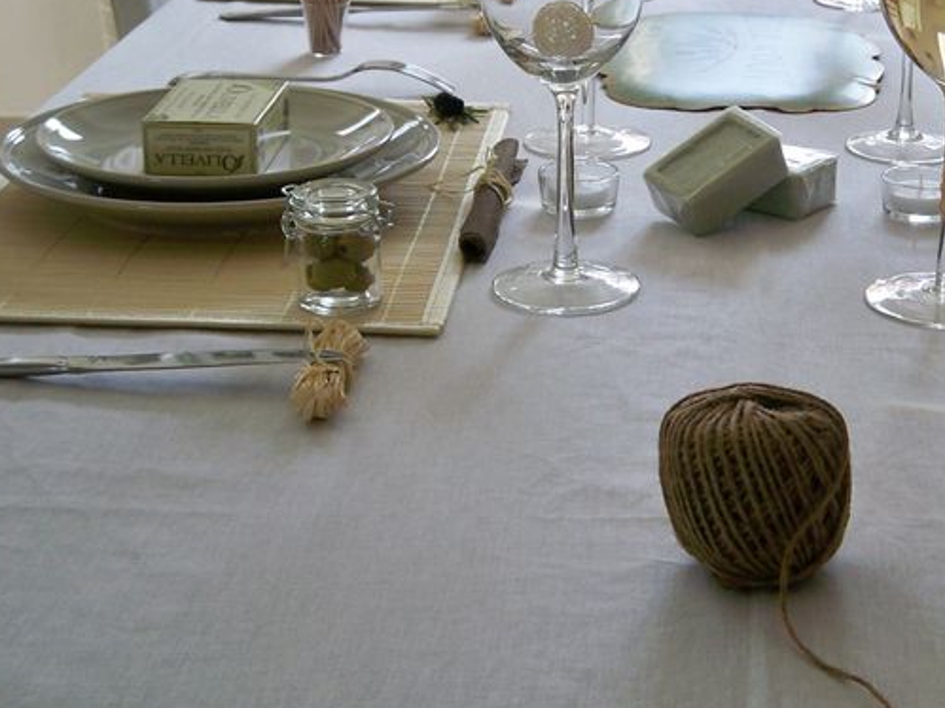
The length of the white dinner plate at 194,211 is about 0.23 m.
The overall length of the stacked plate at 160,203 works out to 0.24 m.
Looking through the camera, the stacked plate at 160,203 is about 1.56 m away.
